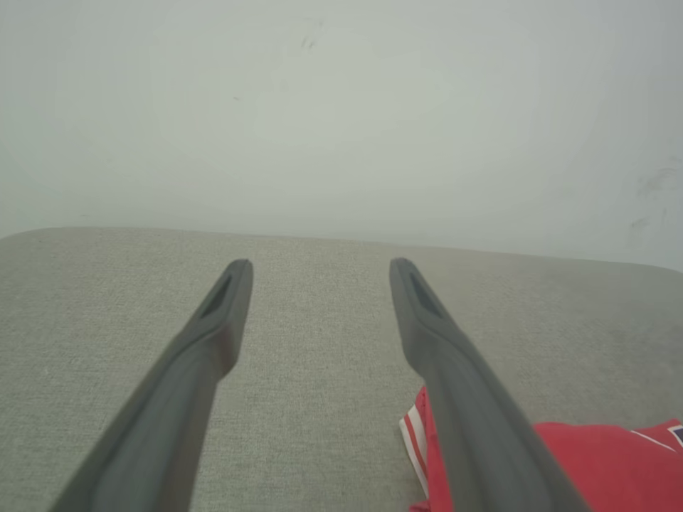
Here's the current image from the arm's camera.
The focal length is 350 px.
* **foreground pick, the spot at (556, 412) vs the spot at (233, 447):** The spot at (233, 447)
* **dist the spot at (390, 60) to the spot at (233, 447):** 56 cm
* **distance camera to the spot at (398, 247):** 50 cm
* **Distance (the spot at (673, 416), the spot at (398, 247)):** 32 cm
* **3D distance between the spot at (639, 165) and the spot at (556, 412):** 64 cm
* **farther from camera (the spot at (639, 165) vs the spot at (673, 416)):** The spot at (639, 165)
